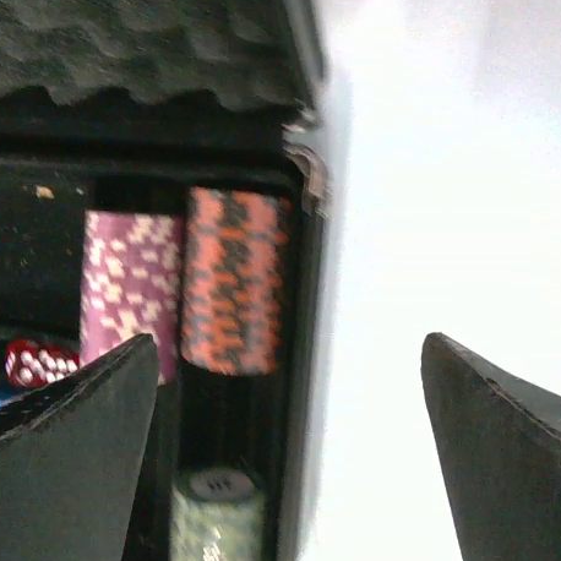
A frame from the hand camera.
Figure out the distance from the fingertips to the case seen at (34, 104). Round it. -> approx. 14 centimetres
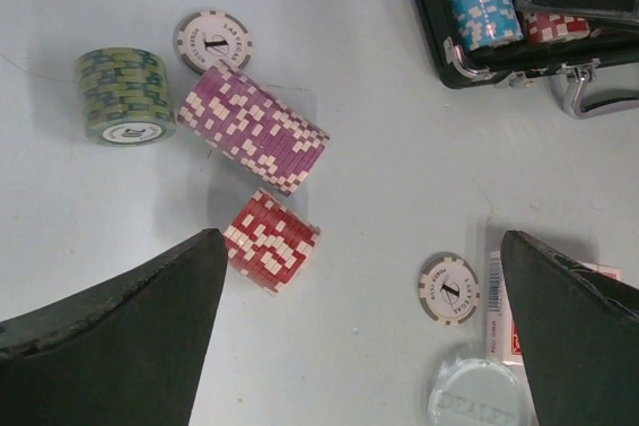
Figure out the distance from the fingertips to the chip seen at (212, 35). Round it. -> approx. 18 centimetres
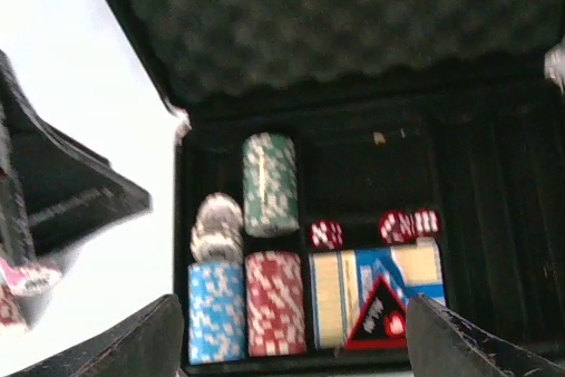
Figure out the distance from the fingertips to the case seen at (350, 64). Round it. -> approx. 26 centimetres
